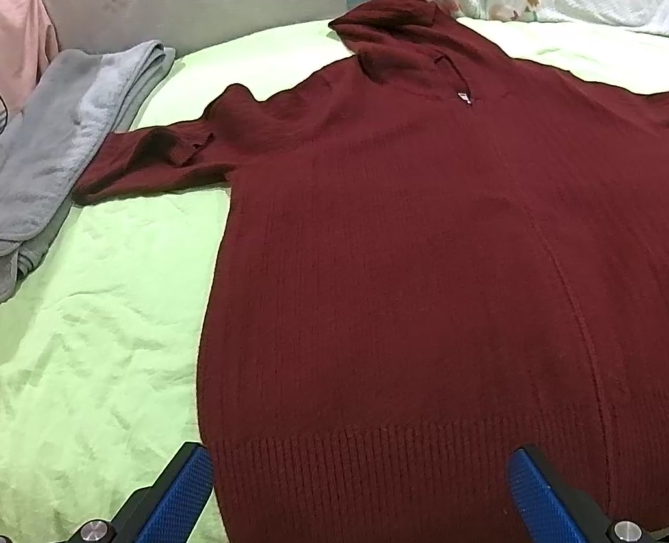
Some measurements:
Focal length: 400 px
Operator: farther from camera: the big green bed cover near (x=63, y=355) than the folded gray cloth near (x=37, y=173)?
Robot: No.
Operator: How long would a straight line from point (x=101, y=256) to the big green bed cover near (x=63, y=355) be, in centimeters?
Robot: 10.8 cm.
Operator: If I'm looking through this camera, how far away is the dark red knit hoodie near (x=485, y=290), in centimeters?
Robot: 22.9 cm.
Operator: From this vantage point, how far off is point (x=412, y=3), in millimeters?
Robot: 498 mm.
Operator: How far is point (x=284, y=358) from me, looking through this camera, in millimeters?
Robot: 221 mm.
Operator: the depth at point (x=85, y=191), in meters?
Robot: 0.405 m.
